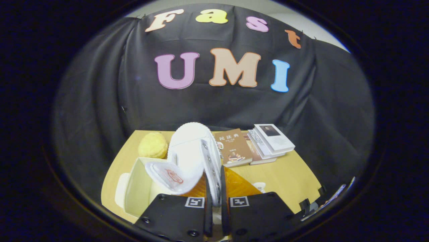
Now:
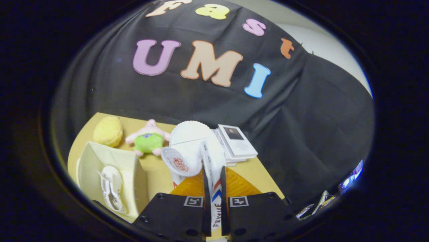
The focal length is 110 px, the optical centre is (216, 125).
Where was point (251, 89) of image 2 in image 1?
[277, 85]
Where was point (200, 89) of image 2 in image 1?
[230, 93]
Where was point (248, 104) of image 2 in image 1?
[278, 100]
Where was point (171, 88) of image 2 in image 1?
[203, 97]
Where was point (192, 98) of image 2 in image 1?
[225, 103]
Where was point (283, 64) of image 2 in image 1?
[297, 54]
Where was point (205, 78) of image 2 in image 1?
[232, 82]
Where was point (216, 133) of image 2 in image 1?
[253, 132]
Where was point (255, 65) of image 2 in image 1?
[274, 61]
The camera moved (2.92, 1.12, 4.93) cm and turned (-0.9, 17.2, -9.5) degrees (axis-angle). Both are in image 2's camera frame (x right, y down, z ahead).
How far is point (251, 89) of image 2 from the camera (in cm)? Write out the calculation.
In image 1: (277, 85)
Lens distortion: too large to triangulate
Estimated depth ≈ 79.0 cm
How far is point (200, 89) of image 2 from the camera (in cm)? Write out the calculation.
In image 1: (230, 93)
Lens distortion: too large to triangulate
Estimated depth ≈ 70.0 cm
